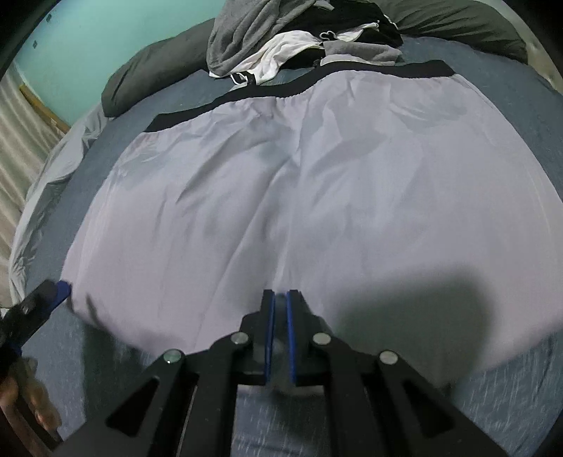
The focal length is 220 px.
**camera to the spot at pixel (x=192, y=327) distance pls
Report lengths in millimetres. A rough figure will do. Use a full sentence.**
In camera coordinates, the spot at pixel (x=192, y=327) has a depth of 120 millimetres.

**How far back from the lens is the spot at pixel (x=96, y=211) (millimetres)? A rough figure will do. Use a full sentence.**
The camera sees the spot at pixel (x=96, y=211) at a depth of 206 millimetres.

**Is the spot at pixel (x=349, y=323) nearer the camera than the spot at pixel (x=124, y=200), or is it the reverse? Use a full sentence.**
For the spot at pixel (x=349, y=323) versus the spot at pixel (x=124, y=200), closer to the camera is the spot at pixel (x=349, y=323).

**Need to know the nearer one: the spot at pixel (x=291, y=270) or the spot at pixel (x=170, y=73). Use a full sentence.**
Comparing the spot at pixel (x=291, y=270) and the spot at pixel (x=170, y=73), the smaller distance from the camera belongs to the spot at pixel (x=291, y=270).

**I'd like to know the distance between the spot at pixel (x=349, y=323) and the spot at pixel (x=124, y=200). Report lengths in millimetres. A rough figure will do. Use a full sentence.**
The straight-line distance between the spot at pixel (x=349, y=323) and the spot at pixel (x=124, y=200) is 244 millimetres.

**Guess how far the spot at pixel (x=362, y=210) is from the lens. Report lengths in millimetres. A rough figure will do. Use a full sentence.**
The distance between the lens and the spot at pixel (x=362, y=210) is 121 millimetres.

**Taking depth into account, what's the distance between the spot at pixel (x=192, y=327) and the spot at pixel (x=291, y=270) (millimetres)? A rough figure will do. Use a full sentence.**
The 3D distance between the spot at pixel (x=192, y=327) and the spot at pixel (x=291, y=270) comes to 72 millimetres.

**Estimate the true distance between the spot at pixel (x=96, y=211) and the spot at pixel (x=362, y=210). Report lengths in millimetres. A rough figure will do. Use a full sentence.**
The spot at pixel (x=96, y=211) and the spot at pixel (x=362, y=210) are 300 millimetres apart.

